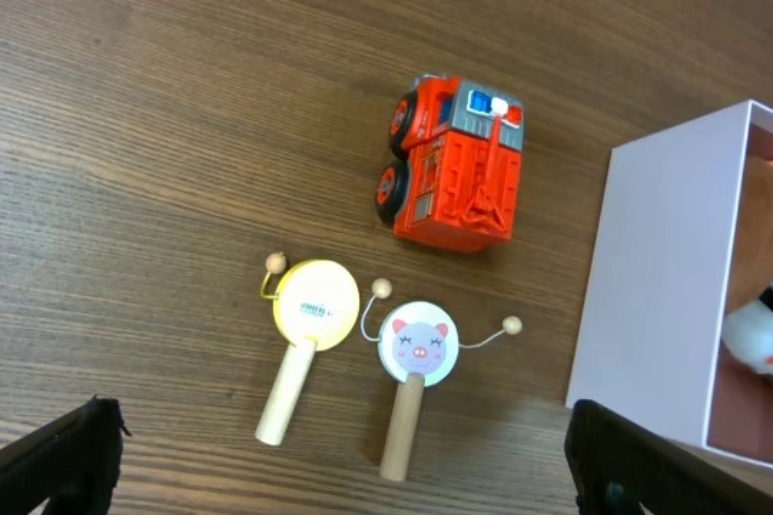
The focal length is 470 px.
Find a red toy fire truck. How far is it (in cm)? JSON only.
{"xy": [447, 193], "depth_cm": 22.5}
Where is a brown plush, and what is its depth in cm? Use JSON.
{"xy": [770, 212], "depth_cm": 25.7}
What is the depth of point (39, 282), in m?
0.23
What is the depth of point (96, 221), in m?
0.24
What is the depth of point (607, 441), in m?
0.08
